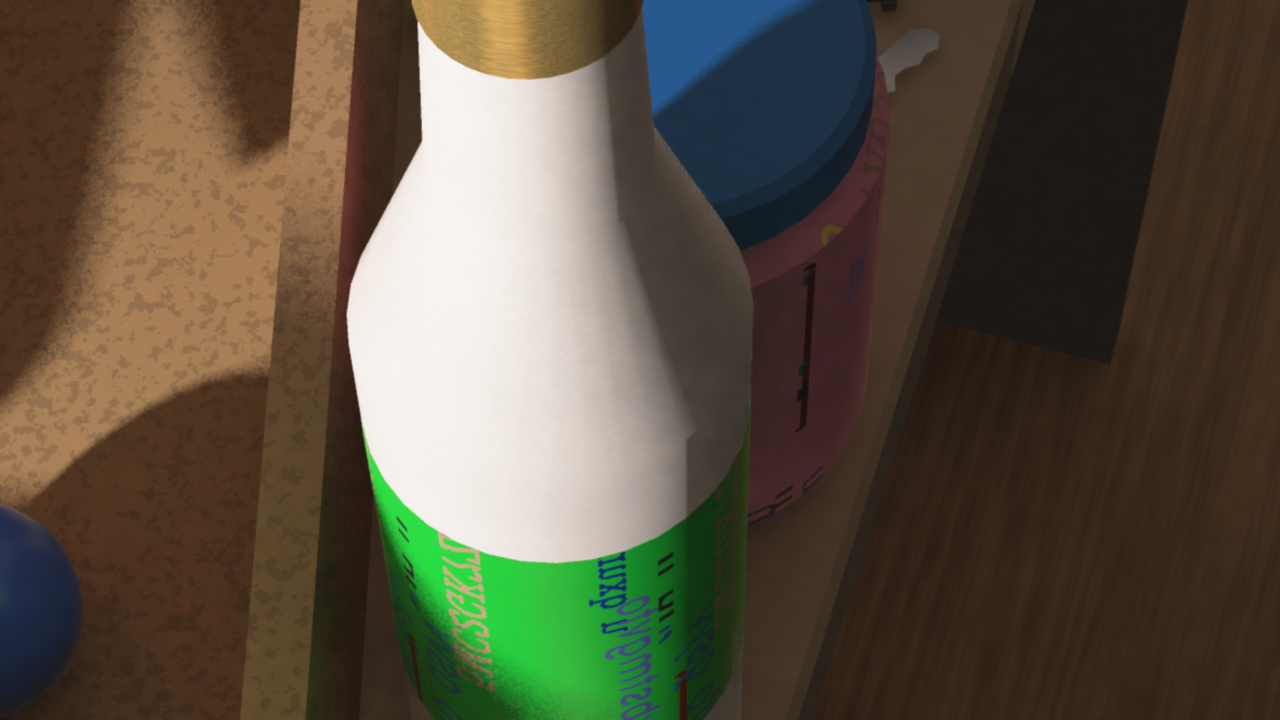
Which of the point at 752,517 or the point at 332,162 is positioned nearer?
the point at 332,162

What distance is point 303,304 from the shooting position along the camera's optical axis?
553mm

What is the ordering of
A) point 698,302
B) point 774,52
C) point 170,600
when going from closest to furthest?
point 698,302 < point 774,52 < point 170,600

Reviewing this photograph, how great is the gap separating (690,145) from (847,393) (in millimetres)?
86

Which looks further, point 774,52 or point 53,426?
point 53,426

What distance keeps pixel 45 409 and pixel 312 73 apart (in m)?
0.096

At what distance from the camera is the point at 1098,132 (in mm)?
1471

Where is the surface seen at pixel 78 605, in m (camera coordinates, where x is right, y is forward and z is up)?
(-0.101, 0.579, -0.044)

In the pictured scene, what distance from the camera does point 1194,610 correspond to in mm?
1552

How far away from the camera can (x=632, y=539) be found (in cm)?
47.9

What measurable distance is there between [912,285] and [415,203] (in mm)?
215

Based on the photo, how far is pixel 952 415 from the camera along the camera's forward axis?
5.286 ft

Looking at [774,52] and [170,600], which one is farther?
[170,600]

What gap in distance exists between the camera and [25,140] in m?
0.661

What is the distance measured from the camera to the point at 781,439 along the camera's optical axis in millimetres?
586

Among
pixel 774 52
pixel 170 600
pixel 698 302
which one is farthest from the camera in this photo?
pixel 170 600

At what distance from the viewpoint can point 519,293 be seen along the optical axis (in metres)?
0.439

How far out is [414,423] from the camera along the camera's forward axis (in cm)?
46.2

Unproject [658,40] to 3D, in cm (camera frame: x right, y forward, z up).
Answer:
(0.3, 54.0, 5.3)

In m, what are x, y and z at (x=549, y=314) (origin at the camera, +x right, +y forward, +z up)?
(-0.012, 0.441, 0.006)

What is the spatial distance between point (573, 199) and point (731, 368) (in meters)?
0.052

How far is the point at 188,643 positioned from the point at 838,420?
0.128 metres

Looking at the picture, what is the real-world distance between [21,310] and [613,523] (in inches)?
8.14
